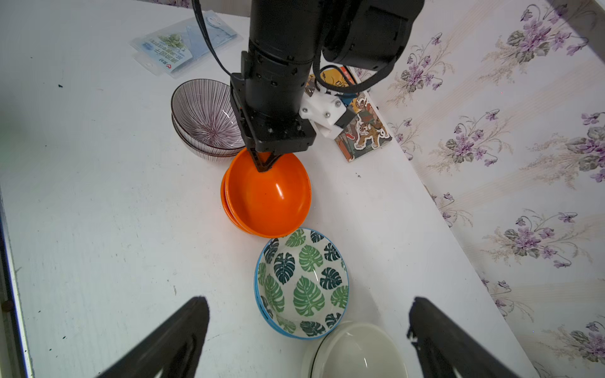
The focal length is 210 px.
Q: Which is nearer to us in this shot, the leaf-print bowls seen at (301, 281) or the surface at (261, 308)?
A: Going with the surface at (261, 308).
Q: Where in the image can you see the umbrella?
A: I can't tell, because I don't see any umbrella.
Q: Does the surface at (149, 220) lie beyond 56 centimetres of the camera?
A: no
